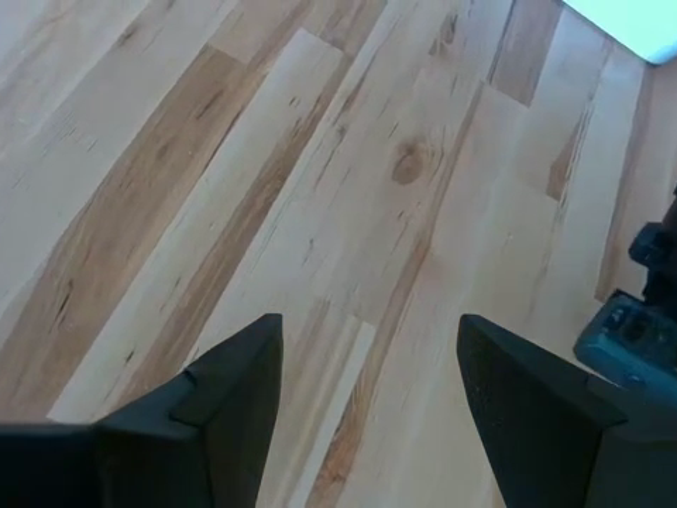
> What distance separates the point at 364,429 from the camera? [m] Leave out the unit.
0.249
> I want to know how far the point at 473,43 is from the camera. [m] Leave out the unit.
0.356
> I'd like to know the distance between the point at 473,43 and the point at 364,429. [m] Leave out the unit.
0.296
> How far into the scene is the point at 566,438, counting from the camera? [m] Leave out the unit.
0.069
> Looking at this photo, what's the depth of the point at 261,250? [m] Leave out the unit.
0.264
> does the point at 549,47 exceed 0.9 metres in distance from the camera
No
> Camera-to-point at 522,220 range? [m] Leave out the unit.
0.317
> Estimate the true distance between the point at 75,237 and the point at 522,220. [m] Leave out the unit.
0.278
